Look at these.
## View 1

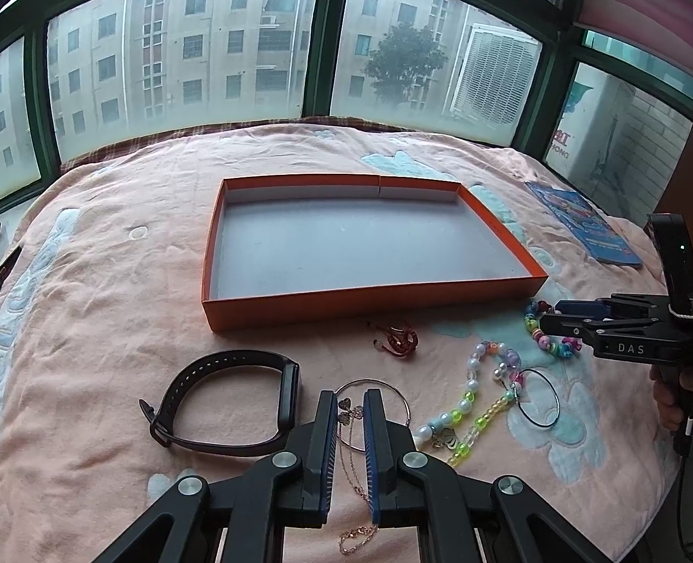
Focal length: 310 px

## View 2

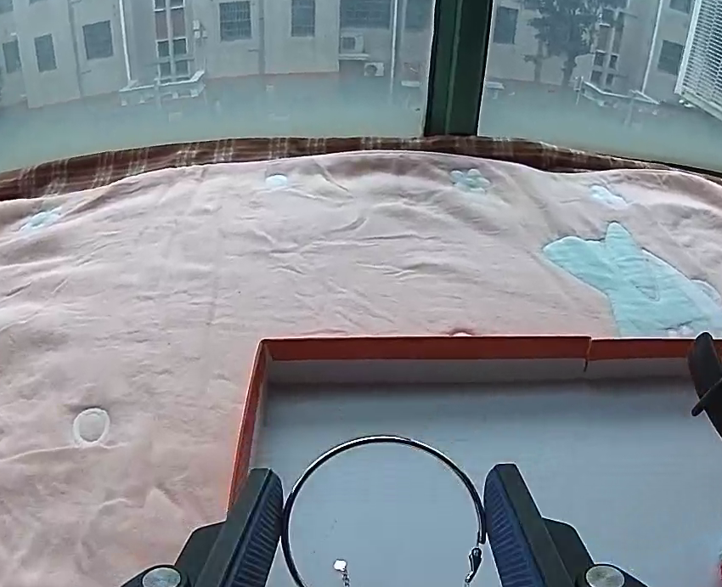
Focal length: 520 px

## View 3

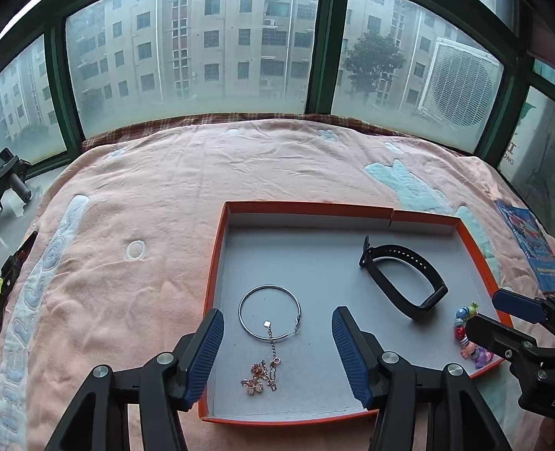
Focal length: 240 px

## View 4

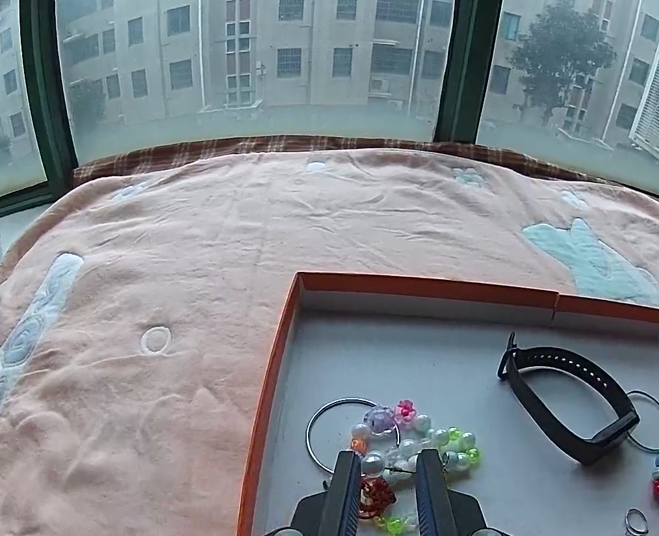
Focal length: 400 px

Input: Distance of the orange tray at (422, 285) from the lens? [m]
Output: 0.259
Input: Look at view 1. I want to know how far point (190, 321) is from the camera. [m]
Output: 0.206
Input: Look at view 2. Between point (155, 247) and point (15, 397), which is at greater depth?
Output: point (155, 247)
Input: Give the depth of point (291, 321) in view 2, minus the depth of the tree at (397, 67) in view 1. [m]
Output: -0.236
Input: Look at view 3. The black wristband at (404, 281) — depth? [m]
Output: 0.206
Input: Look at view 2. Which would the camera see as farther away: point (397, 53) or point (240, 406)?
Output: point (397, 53)
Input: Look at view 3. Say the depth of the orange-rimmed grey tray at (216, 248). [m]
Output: 0.187
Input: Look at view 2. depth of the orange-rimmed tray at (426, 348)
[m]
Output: 0.275
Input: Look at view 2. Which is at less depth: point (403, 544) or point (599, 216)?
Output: point (403, 544)
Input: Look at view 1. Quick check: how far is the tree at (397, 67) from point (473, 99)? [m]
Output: 0.236
